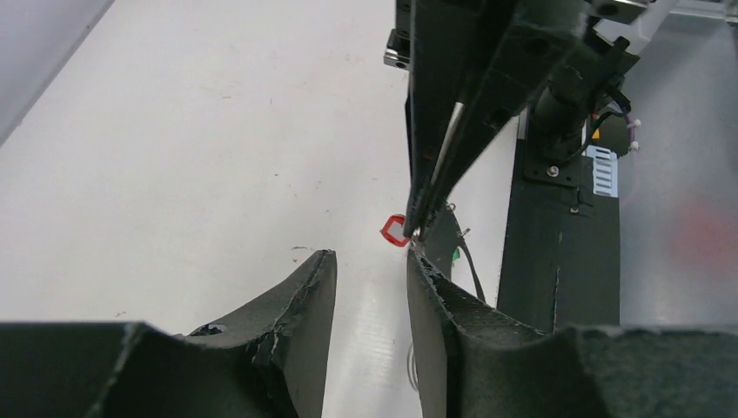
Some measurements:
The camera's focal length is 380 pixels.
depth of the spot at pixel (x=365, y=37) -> about 59.6 centimetres
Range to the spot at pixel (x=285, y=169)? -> about 50.1 centimetres
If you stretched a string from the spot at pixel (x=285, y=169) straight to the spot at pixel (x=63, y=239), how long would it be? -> about 29.1 centimetres
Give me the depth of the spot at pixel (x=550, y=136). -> about 48.9 centimetres
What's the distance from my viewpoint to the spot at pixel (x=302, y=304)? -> about 9.0 centimetres
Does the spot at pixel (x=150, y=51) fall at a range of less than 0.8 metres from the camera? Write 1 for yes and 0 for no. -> 1
